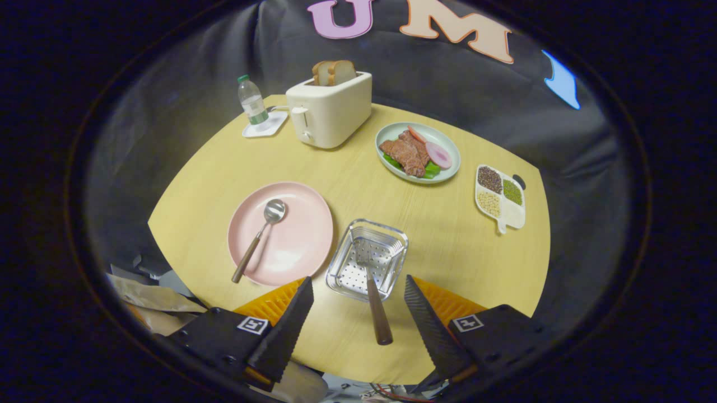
> Of the spot at pixel x=248, y=262 and the spot at pixel x=356, y=81, which is a longer way from the camera?
The spot at pixel x=356, y=81
> I need to know if the spot at pixel x=511, y=181 is closer than 7 in to the camera.
No
> Using depth, how far is the spot at pixel x=511, y=181 from the spot at pixel x=248, y=262?
Roughly 24.1 in
> How much larger is the depth of the spot at pixel x=253, y=174 than that of the spot at pixel x=418, y=227?
Roughly 2.4 in
> depth from camera for the spot at pixel x=323, y=229
Roughly 12.2 in
> Estimate the true distance between the spot at pixel x=253, y=174 and the spot at pixel x=323, y=229.
Roughly 9.9 in
